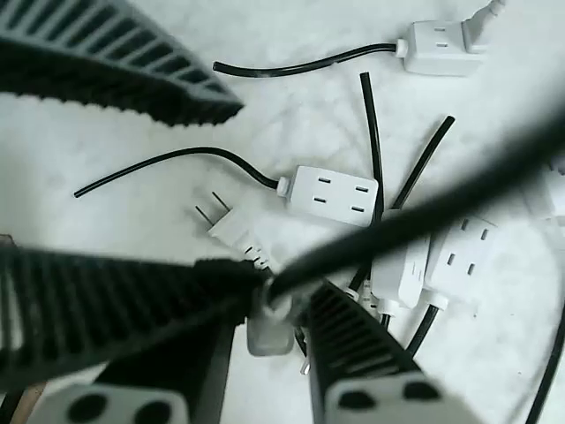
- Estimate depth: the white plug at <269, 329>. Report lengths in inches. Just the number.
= 4.6
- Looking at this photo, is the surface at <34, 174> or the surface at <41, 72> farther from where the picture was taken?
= surface at <34, 174>
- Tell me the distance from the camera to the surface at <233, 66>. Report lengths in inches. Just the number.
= 10.2
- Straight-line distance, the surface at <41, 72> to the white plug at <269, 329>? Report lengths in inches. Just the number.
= 3.4
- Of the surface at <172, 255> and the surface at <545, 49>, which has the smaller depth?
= surface at <172, 255>
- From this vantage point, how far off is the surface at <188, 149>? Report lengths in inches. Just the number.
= 9.8
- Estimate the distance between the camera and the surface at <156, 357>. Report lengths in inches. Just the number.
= 3.4
